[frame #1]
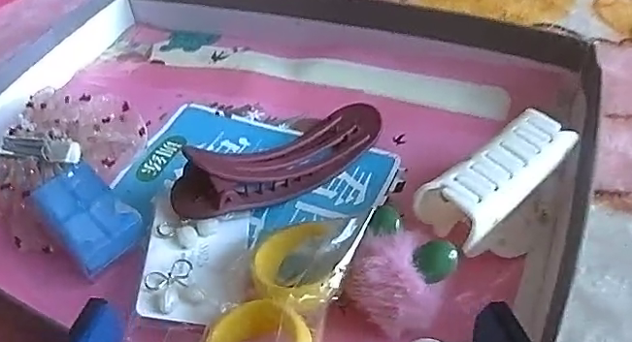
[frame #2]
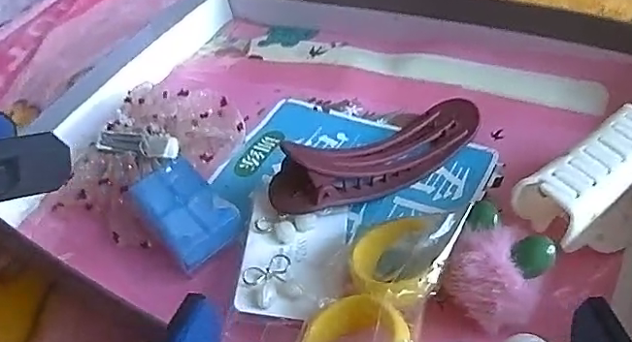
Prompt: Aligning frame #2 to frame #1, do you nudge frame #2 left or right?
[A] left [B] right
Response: A

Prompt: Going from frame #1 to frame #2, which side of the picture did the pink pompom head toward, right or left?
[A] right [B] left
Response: A

